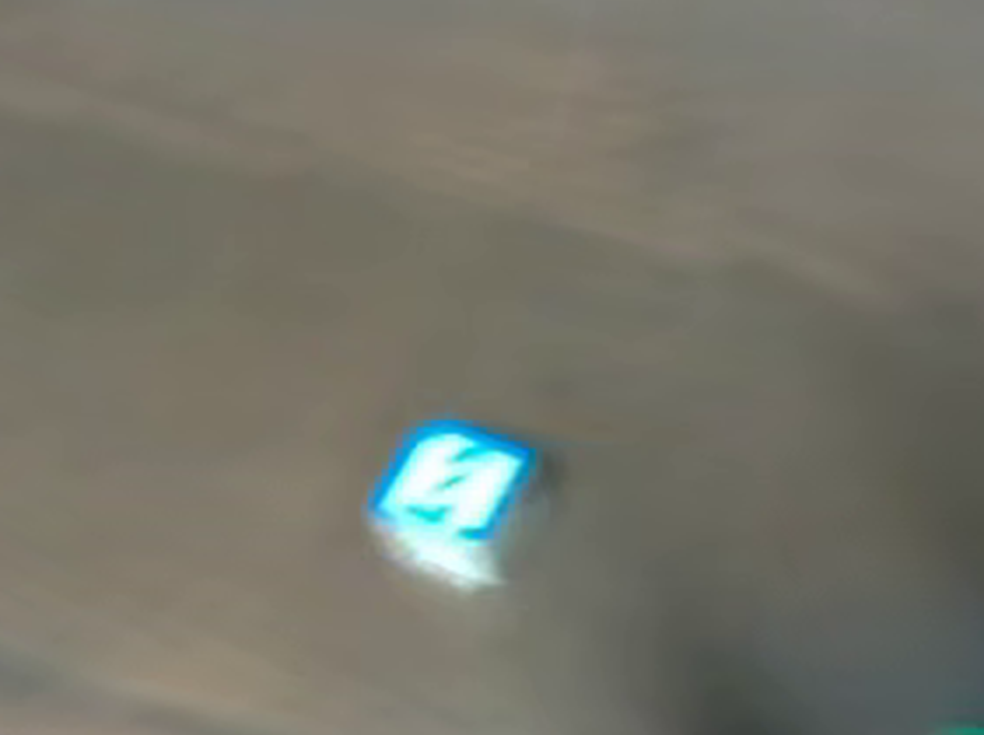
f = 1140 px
The span of the soccer-ball block at x=446, y=495 from edge to edge is 3.6 cm.
